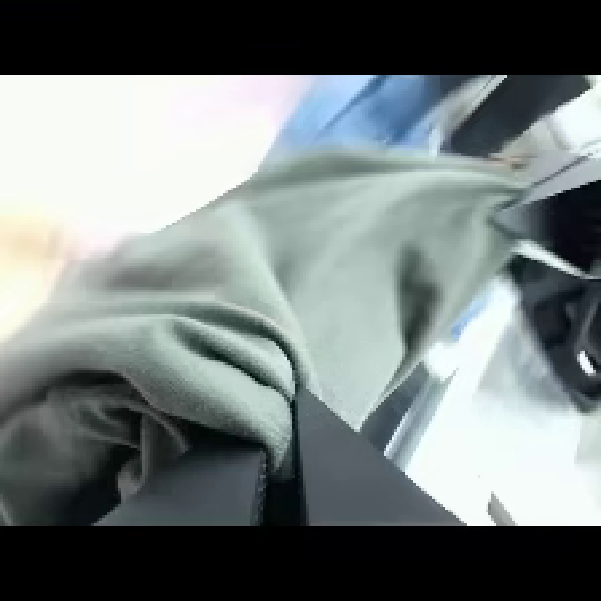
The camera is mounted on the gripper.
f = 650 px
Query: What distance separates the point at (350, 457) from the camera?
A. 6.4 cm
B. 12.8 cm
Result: B. 12.8 cm
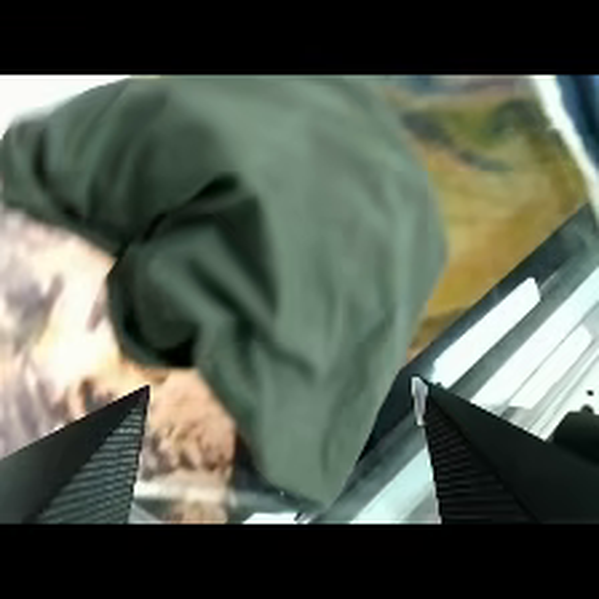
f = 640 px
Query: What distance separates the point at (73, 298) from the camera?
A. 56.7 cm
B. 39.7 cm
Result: B. 39.7 cm
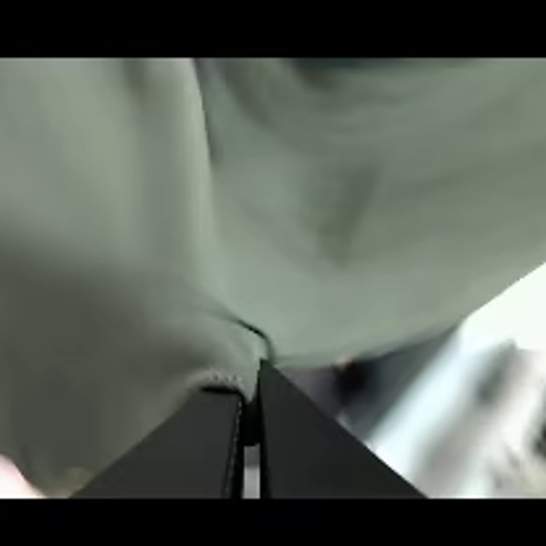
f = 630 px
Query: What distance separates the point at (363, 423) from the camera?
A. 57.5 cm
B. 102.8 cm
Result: A. 57.5 cm
